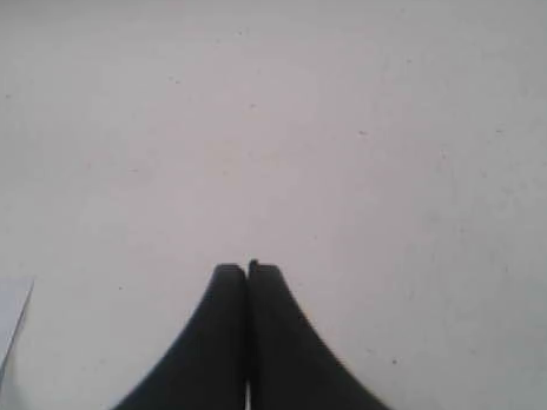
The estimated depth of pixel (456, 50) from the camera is 42 cm.
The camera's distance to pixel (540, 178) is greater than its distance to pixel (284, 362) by 25 cm.
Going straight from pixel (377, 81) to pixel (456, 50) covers 7 cm.
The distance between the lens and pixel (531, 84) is 39 cm.
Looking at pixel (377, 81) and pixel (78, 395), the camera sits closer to pixel (78, 395).
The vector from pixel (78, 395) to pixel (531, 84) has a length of 33 cm.
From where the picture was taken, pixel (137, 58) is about 41 cm away.
